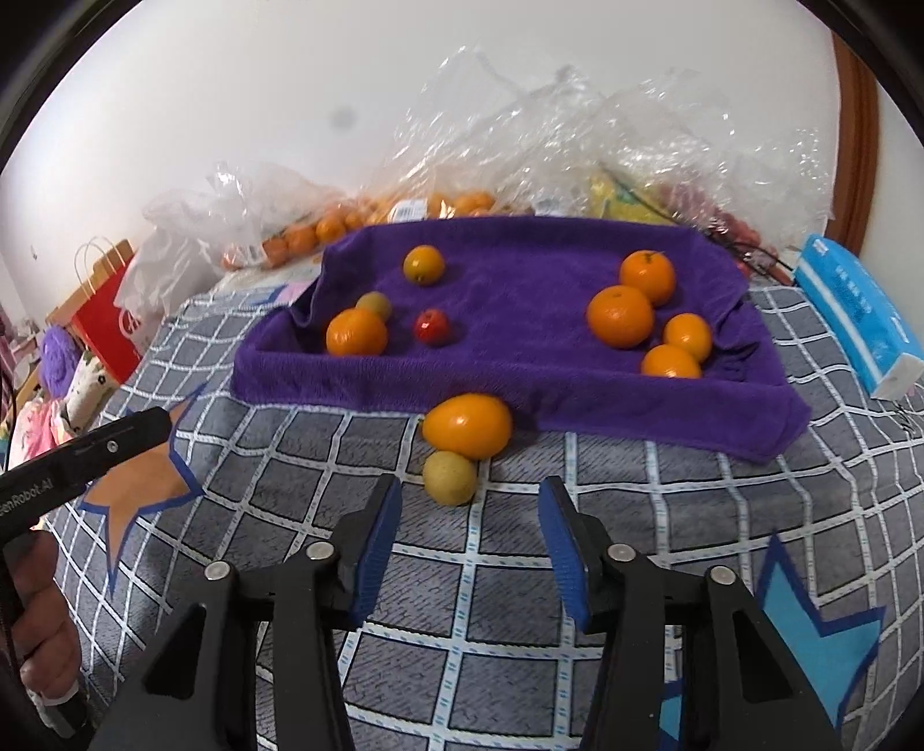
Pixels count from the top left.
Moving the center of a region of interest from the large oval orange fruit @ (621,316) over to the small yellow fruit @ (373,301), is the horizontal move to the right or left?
left
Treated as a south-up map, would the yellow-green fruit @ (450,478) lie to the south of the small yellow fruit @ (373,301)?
no
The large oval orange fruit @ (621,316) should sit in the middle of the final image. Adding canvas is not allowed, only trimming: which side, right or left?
left
